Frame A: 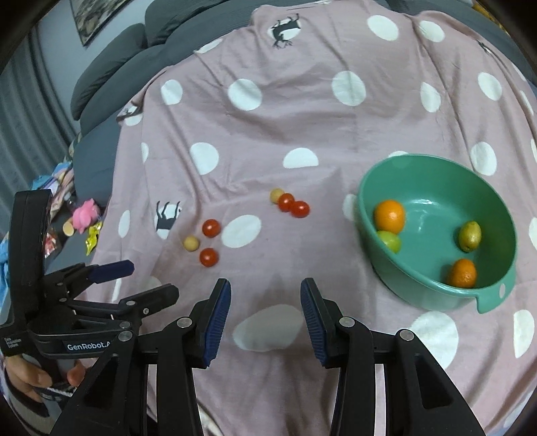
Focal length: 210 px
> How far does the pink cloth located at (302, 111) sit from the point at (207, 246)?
30.2 centimetres
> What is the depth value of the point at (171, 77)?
35.2 centimetres
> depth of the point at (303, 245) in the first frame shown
27.1 centimetres
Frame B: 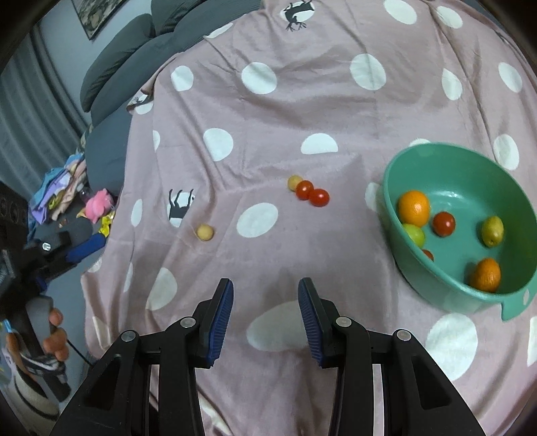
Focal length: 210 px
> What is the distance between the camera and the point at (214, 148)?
37.3 centimetres
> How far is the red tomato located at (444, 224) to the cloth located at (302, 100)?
30.2 centimetres
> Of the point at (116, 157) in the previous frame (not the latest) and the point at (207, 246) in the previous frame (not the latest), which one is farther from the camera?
The point at (116, 157) in the previous frame (not the latest)
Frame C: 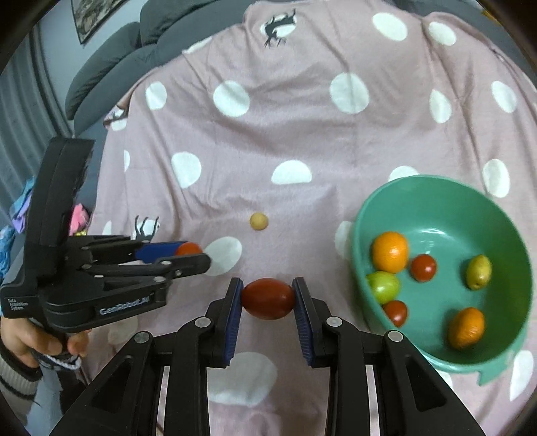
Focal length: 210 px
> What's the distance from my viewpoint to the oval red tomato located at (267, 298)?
10.3 centimetres
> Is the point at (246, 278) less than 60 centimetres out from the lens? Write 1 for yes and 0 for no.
1
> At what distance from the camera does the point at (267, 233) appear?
29.9 centimetres
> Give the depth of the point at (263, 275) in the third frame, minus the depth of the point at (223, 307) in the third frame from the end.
15.4 centimetres
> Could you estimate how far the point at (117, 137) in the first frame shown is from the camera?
47.1 centimetres
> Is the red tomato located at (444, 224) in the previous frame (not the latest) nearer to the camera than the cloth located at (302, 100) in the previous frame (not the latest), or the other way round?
The red tomato
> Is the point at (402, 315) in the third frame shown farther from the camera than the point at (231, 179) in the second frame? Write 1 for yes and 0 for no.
0
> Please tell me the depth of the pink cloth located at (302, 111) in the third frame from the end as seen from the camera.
34.1 centimetres
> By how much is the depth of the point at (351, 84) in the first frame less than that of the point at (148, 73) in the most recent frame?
5.7 centimetres
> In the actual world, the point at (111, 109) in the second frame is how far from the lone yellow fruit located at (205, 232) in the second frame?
79.7 centimetres
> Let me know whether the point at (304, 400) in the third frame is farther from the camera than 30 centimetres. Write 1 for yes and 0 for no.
0
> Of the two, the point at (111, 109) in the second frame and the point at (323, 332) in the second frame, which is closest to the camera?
The point at (323, 332) in the second frame
